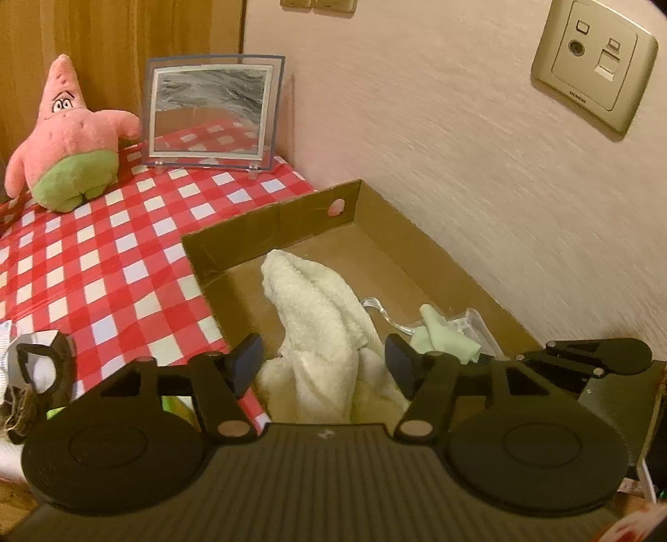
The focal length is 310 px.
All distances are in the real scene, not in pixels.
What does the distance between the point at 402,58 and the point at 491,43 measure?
98 millimetres

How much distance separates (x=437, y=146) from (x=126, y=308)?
344 millimetres

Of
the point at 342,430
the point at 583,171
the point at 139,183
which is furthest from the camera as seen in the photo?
the point at 139,183

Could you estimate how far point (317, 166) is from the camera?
0.439 meters

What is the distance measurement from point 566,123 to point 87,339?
45.2 centimetres

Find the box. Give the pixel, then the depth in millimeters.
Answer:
[275,215], 306 millimeters

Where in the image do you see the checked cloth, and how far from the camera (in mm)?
(104, 259), 303 mm

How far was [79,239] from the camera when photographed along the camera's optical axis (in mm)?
314

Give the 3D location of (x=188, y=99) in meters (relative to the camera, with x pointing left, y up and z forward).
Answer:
(0.201, 0.242, 0.377)

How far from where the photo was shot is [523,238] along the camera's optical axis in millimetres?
223

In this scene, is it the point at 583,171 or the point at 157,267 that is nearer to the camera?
the point at 583,171

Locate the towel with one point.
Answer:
(317, 329)

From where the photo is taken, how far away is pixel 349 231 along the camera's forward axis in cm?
37.7

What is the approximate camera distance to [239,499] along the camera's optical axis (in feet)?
0.126

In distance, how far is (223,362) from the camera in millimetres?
103

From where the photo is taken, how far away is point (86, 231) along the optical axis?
0.325m

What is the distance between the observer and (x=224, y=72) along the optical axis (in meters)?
0.362

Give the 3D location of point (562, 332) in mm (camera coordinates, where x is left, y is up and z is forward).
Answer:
(-210, -59, 211)

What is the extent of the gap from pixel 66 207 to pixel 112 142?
0.118m

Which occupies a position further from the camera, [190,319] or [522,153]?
[190,319]
